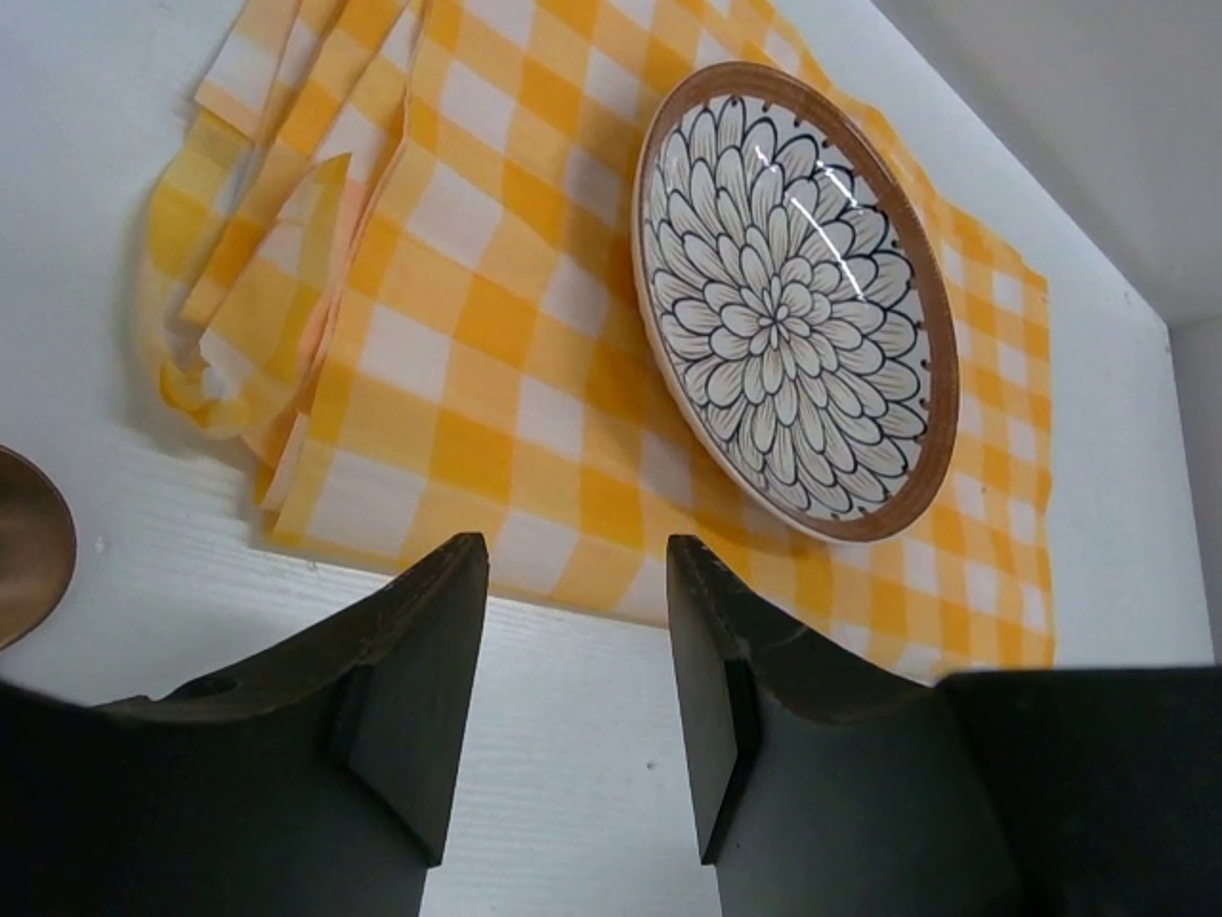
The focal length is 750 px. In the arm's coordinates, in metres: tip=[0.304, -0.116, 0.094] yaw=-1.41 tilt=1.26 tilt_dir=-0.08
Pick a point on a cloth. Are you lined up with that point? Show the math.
Cloth: pixel (388, 268)
Spot straight below the gripper: (430, 592)
Offset right in the image ≈ -0.021 m
Offset up in the image ≈ 0.095 m
Image right, in the arm's axes = (cos(yaw), sin(yaw)) = (cos(-1.41), sin(-1.41)) = (0.160, -0.987)
Image up, in the arm's axes = (-sin(yaw), cos(yaw)) = (0.987, 0.160)
Move = offset right * image right + offset up * image up = -0.021 * (0.160, -0.987) + 0.095 * (0.987, 0.160) = (0.090, 0.036) m
Target = tip + move = (0.304, -0.116) + (0.090, 0.036) = (0.394, -0.080) m
Length of the move = sqrt(0.090^2 + 0.036^2) = 0.097 m
Lined up (within 0.02 m)? 0.097 >= 0.02, so no
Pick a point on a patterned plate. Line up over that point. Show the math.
Patterned plate: pixel (795, 306)
Spot straight below the gripper: (430, 592)
Offset right in the image ≈ 0.166 m
Offset up in the image ≈ 0.142 m
Image right, in the arm's axes = (cos(yaw), sin(yaw)) = (cos(-1.41), sin(-1.41)) = (0.160, -0.987)
Image up, in the arm's axes = (-sin(yaw), cos(yaw)) = (0.987, 0.160)
Move = offset right * image right + offset up * image up = 0.166 * (0.160, -0.987) + 0.142 * (0.987, 0.160) = (0.167, -0.141) m
Target = tip + move = (0.304, -0.116) + (0.167, -0.141) = (0.471, -0.257) m
Length of the move = sqrt(0.167^2 + (-0.141)^2) = 0.219 m
Lined up already (within 0.02 m)? 0.219 >= 0.02, so no
